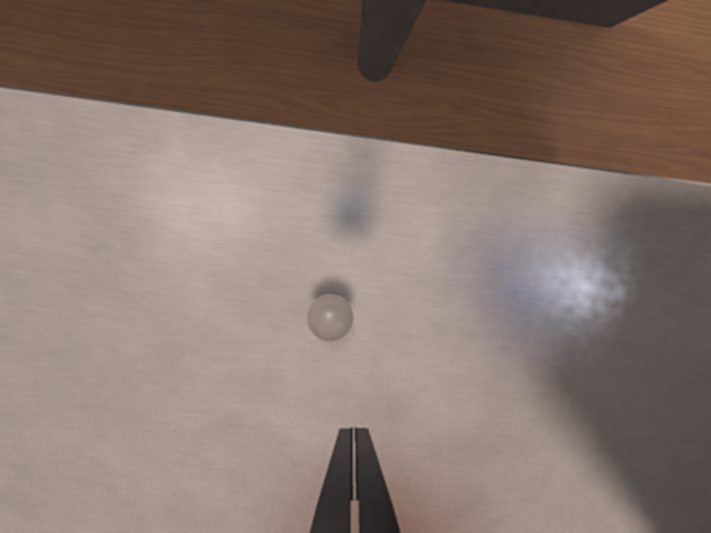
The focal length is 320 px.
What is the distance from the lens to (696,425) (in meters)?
0.374

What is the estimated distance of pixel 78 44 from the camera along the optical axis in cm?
79.3

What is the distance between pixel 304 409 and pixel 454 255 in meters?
0.233

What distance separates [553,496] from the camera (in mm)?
411

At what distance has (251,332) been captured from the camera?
1.061 feet

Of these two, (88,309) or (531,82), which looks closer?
(88,309)

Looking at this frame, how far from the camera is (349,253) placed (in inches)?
11.67

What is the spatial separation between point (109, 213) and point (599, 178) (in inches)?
16.79

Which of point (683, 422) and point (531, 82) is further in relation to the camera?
point (531, 82)

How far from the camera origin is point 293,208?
0.282m

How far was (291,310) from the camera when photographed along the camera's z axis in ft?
1.035

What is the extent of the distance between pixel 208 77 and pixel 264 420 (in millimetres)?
847

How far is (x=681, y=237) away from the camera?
295 mm

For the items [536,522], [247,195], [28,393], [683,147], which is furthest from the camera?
[683,147]

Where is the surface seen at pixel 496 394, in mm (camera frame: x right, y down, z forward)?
(155, 142, 354)

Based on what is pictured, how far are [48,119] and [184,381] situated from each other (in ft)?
0.861

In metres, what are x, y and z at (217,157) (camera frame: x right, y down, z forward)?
(-0.115, -0.091, 0.266)
